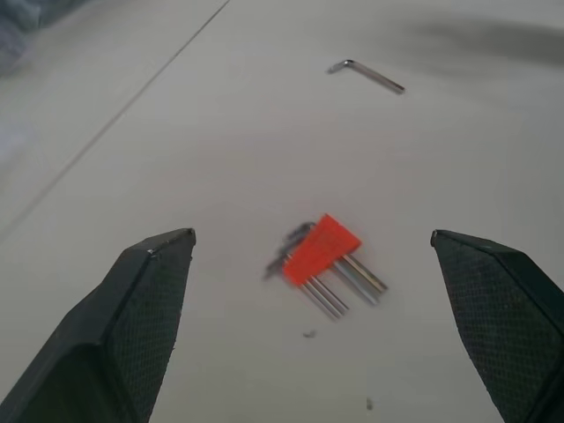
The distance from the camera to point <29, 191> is 0.257m.
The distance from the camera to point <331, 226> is 0.219m.
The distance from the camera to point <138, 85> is 0.323m.
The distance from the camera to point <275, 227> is 0.230m.
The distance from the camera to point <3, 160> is 0.275m.
